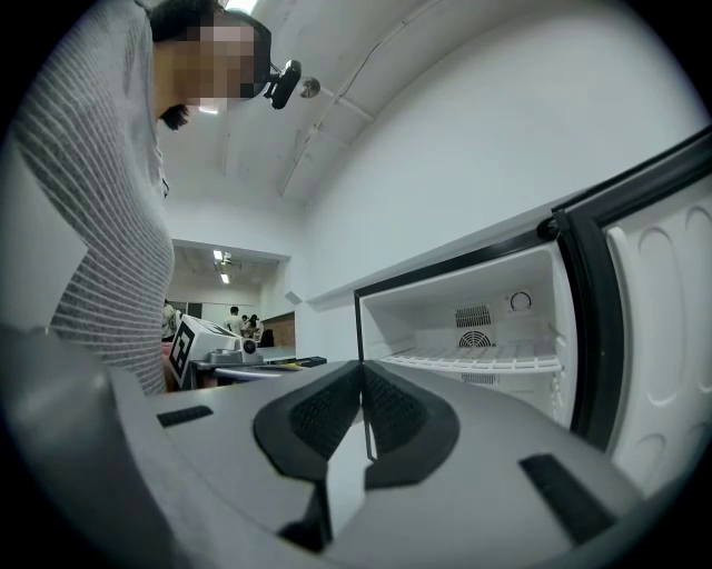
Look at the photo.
- How far away from the viewer does the shelf sit, in centimeters? Number only.
= 24.8
- The spot at pixel (419,348) and the spot at pixel (241,303): how much farther off is the second one, in centimeters? Number only.
= 393.6
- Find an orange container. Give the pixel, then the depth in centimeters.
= No orange container in this image.
- Camera distance of the spot at pixel (243,190), in centimeters? Number only.
= 200.1
